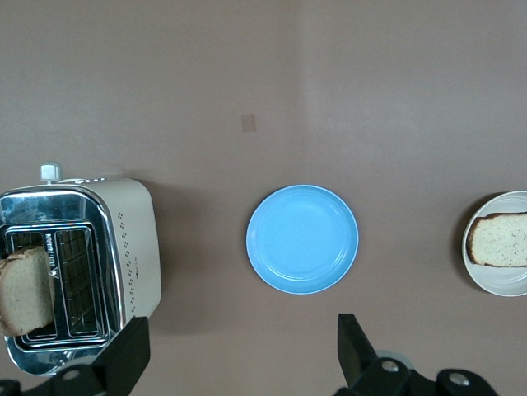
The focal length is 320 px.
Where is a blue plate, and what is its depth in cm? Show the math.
Pixel: (302, 231)
Edges: (262, 279), (342, 199)
Apparent span = sqrt((342 - 262)**2 + (279 - 199)**2) = 113 px
Actual span ~ 19.9 cm
Distance from the camera = focal length * actual span / apparent span = 320 * 19.9 / 113 = 56.4 cm
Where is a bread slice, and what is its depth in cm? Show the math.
Pixel: (496, 241)
Edges: (496, 214), (496, 266)
Apparent span = 266 - 214 = 52 px
Actual span ~ 9.9 cm
Distance from the camera = focal length * actual span / apparent span = 320 * 9.9 / 52 = 60.9 cm
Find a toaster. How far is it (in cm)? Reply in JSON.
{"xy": [94, 224], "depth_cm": 38.8}
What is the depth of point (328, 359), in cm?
61.9
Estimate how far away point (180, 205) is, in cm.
57.0
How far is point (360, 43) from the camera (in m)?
0.542
